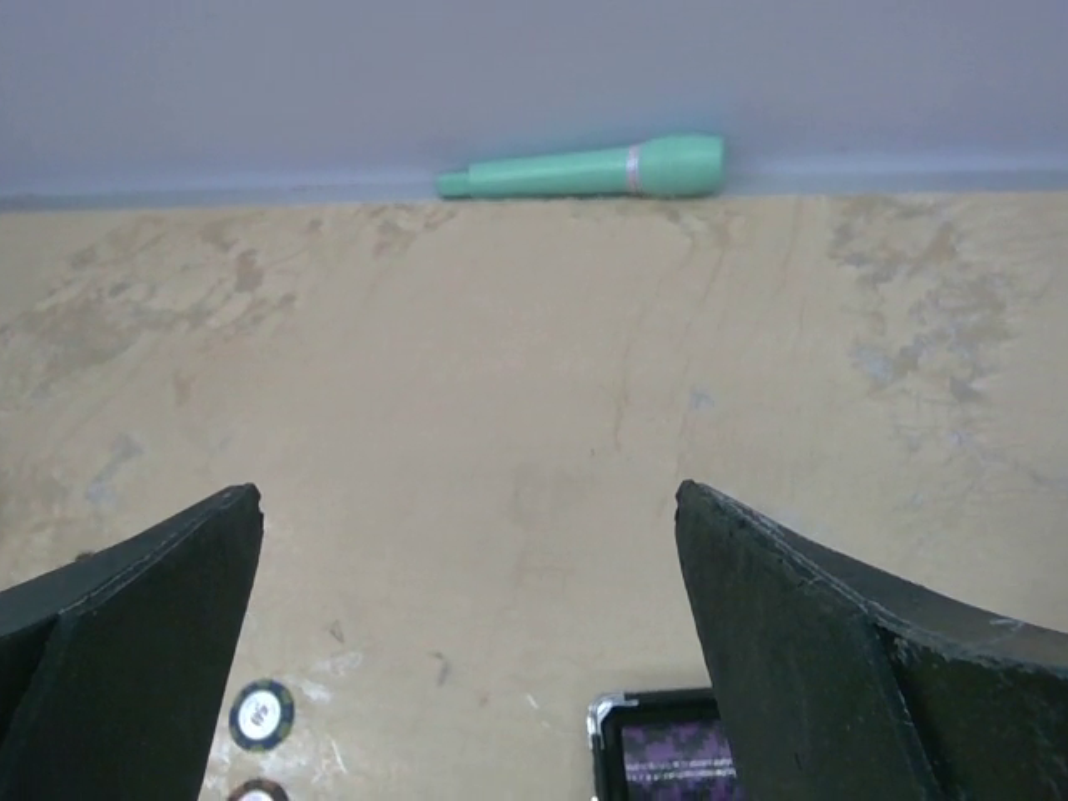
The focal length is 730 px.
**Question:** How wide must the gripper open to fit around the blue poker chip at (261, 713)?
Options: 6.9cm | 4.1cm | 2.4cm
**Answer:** 4.1cm

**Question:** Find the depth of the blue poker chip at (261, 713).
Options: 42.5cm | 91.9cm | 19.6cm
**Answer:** 42.5cm

